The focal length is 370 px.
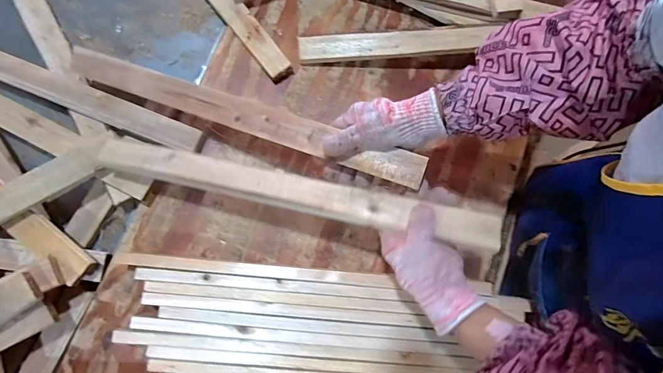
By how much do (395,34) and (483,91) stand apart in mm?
229

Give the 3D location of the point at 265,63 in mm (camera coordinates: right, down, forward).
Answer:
(-100, -186, 549)

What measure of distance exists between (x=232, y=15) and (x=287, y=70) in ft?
0.404

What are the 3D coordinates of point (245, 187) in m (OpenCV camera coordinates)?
(-0.104, 0.001, 0.443)

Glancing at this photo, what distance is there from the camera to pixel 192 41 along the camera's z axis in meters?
0.589

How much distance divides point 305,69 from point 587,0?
35.8 centimetres

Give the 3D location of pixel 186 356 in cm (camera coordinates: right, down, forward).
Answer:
(-18.2, 21.4, 45.8)

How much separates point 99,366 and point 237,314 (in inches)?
7.98

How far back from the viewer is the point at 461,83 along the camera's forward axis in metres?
0.385

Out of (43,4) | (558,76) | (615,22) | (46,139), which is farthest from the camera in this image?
(43,4)

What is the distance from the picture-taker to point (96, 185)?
0.531 meters

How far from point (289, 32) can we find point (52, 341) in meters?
0.558

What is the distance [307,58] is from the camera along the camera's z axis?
55.7cm

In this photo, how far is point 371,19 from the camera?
23.18 inches

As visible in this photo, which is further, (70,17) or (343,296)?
(70,17)

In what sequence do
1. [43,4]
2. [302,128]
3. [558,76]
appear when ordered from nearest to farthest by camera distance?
[558,76] < [302,128] < [43,4]

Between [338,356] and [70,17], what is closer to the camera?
[338,356]

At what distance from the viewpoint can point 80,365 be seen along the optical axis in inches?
19.16

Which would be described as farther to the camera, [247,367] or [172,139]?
[172,139]

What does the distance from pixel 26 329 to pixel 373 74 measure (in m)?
0.577

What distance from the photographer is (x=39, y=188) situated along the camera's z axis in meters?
0.472

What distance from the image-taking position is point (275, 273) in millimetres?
481

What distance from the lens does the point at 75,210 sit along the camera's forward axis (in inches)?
21.31
